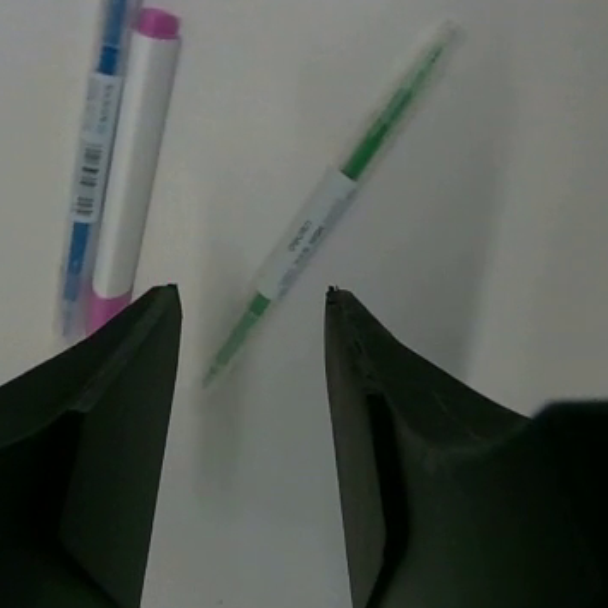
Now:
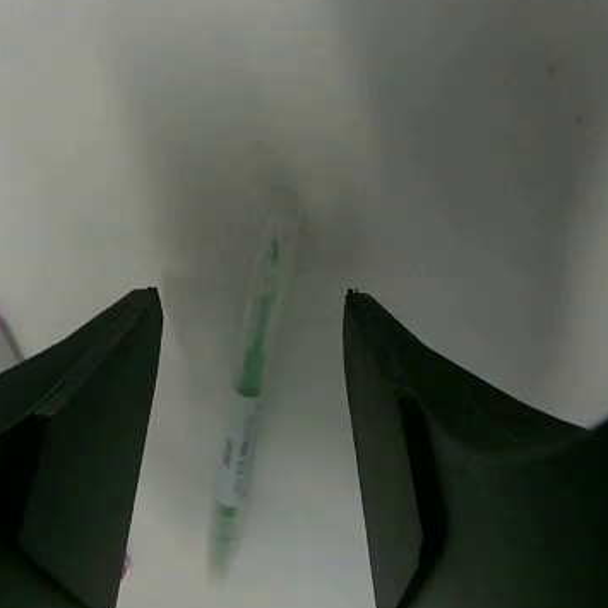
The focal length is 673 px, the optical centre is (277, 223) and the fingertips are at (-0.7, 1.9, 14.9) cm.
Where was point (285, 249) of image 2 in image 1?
[442, 53]
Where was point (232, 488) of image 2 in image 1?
[280, 279]
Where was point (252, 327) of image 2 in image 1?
[380, 116]
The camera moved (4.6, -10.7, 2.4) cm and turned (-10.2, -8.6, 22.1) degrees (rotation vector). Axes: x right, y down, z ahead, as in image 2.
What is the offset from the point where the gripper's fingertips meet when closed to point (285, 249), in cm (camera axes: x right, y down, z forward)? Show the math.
Match in image 1: (442, 53)
Lens distortion: small
With the camera's turn undone = (442, 53) rotated by (10.2, 8.6, -22.1) degrees = (457, -168)
Parallax in y = -168 - 249 = -417 px
Pixels from centre = -168 - 223 = -391 px
Depth = (focal length · move down - pixels from centre · move ahead) / parallax = (673 · (-10.7) - (-391) · 2.4) / (-417) = (-7201.1 - (-938.4)) / (-417) = -6262.7 / (-417) = 15.0 cm
Right of the camera = (x - centre x) · depth / focal length = (285 - 277) · 15.0 / 673 = 0.2 cm
Down from the camera = (y - centre y) · depth / focal length = (249 - 223) · 15.0 / 673 = 0.6 cm
Offset = (right, down, depth) - fingertips = (0.2, 0.6, 15.0) - (-0.7, 1.9, 14.9) = (0.9, -1.3, 0.1) cm
Between the fingers? maybe
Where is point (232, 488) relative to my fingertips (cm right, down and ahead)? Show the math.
Match in image 1: (280, 279)
Lens distortion: small
With the camera's turn undone = (280, 279) rotated by (10.2, 8.6, -22.1) degrees = (378, 137)
Parallax in y = 137 - 488 = -351 px
Pixels from centre = 137 - 223 = -86 px
Depth = (focal length · move down - pixels from centre · move ahead) / parallax = (673 · (-10.7) - (-86) · 2.4) / (-351) = (-7201.1 - (-206.4)) / (-351) = -6994.7 / (-351) = 19.9 cm
Right of the camera = (x - centre x) · depth / focal length = (232 - 277) · 19.9 / 673 = -1.3 cm
Down from the camera = (y - centre y) · depth / focal length = (488 - 223) · 19.9 / 673 = 7.8 cm
Offset = (right, down, depth) - fingertips = (-1.3, 7.8, 19.9) - (-0.7, 1.9, 14.9) = (-0.6, 5.9, 5.0) cm
Between the fingers? no
